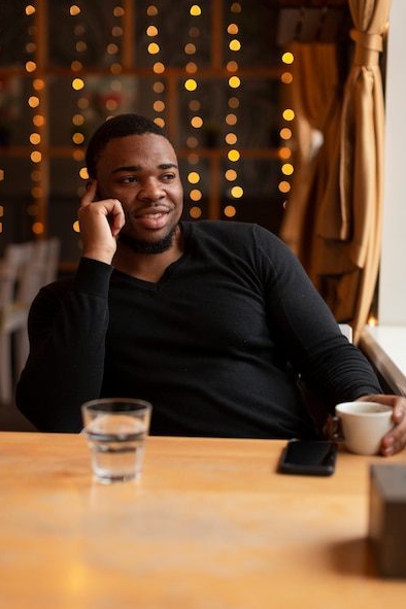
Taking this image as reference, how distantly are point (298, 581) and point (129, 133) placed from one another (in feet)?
4.53

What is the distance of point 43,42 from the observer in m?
6.91

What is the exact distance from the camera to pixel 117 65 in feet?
22.7

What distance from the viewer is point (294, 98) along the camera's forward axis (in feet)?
14.9

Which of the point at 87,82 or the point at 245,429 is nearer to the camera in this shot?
the point at 245,429

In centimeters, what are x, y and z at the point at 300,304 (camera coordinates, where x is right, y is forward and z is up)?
(22, 195, 0)

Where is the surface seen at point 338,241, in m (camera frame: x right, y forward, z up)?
(0.45, 2.88, 0.21)

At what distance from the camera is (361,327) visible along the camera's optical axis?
272cm

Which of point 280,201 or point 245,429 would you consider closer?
point 245,429

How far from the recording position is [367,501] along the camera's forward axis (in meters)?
1.10

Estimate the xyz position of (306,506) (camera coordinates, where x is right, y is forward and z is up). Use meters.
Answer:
(0.13, 1.09, -0.25)

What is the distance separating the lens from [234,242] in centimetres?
204

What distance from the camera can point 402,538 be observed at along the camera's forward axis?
88cm

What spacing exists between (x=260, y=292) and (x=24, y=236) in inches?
211

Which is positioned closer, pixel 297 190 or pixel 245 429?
pixel 245 429

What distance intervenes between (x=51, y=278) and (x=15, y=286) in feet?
2.09

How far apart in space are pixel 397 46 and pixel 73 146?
4.60m

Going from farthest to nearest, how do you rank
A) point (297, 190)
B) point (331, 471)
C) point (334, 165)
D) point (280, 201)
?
point (280, 201), point (297, 190), point (334, 165), point (331, 471)

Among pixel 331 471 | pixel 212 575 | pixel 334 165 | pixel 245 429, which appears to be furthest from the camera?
pixel 334 165

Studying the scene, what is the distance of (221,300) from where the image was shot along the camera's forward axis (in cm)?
196

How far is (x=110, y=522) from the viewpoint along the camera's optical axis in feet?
3.37

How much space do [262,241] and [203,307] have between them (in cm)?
23

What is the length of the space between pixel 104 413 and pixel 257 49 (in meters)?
6.00
